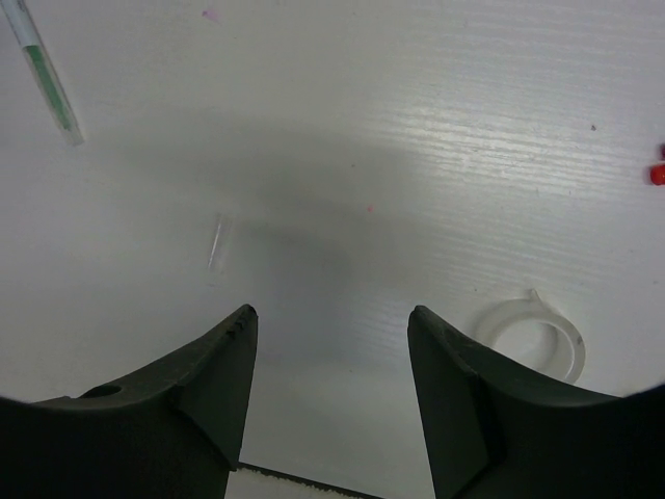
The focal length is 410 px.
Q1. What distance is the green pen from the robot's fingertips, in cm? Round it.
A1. 22

